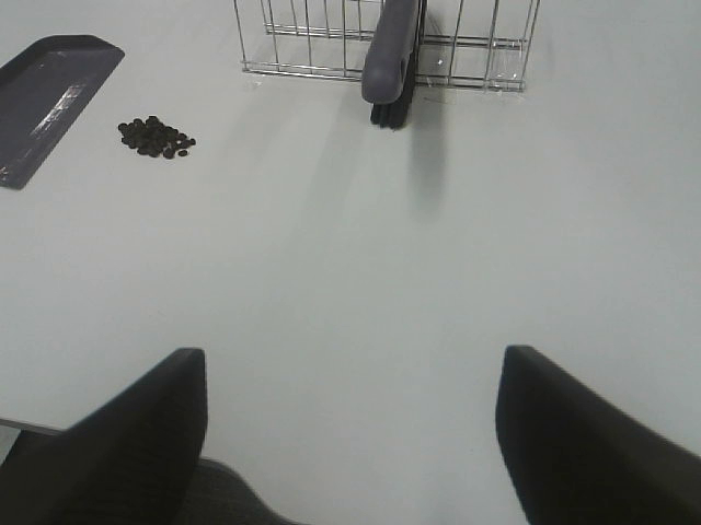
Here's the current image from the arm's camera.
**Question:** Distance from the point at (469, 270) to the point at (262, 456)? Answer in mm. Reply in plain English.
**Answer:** About 200 millimetres, straight-line.

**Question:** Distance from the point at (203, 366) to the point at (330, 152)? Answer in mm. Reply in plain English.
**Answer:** About 404 millimetres, straight-line.

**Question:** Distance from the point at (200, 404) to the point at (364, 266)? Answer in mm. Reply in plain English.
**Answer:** About 314 millimetres, straight-line.

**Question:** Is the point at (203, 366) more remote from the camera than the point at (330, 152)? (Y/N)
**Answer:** N

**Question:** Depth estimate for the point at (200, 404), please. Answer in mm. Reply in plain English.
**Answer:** Looks like 115 millimetres.

